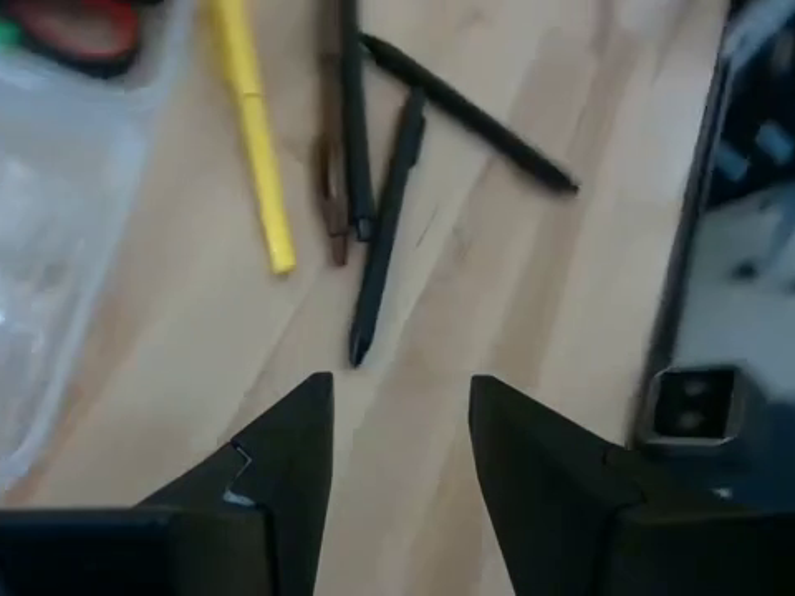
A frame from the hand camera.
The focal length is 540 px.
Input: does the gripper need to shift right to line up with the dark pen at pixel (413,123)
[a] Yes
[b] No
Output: a
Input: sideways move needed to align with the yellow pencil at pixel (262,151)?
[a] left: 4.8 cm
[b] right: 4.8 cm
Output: a
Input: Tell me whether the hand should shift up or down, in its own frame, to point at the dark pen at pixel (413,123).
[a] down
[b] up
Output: b
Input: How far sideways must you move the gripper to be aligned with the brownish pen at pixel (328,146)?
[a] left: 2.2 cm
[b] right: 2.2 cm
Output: a
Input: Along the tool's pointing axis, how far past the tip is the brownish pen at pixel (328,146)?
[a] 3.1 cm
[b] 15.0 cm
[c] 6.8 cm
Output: b
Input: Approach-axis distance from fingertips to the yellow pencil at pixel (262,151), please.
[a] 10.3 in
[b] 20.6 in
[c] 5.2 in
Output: c
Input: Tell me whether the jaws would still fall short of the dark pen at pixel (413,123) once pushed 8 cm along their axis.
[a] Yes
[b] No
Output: a
